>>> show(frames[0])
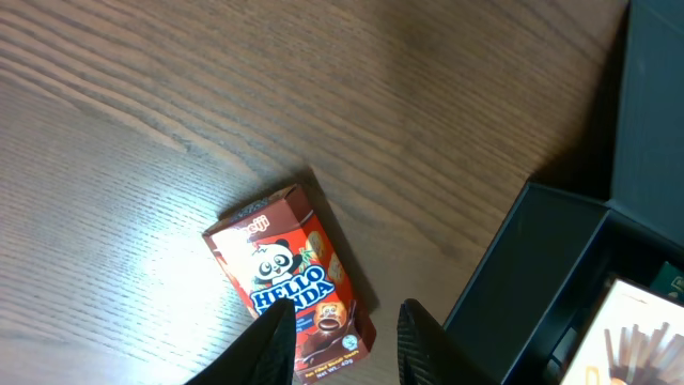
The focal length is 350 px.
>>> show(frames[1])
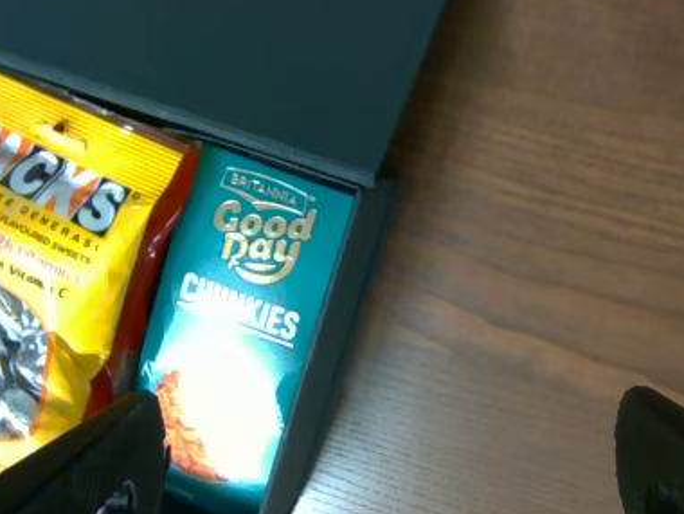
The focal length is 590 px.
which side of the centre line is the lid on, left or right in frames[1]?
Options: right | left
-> left
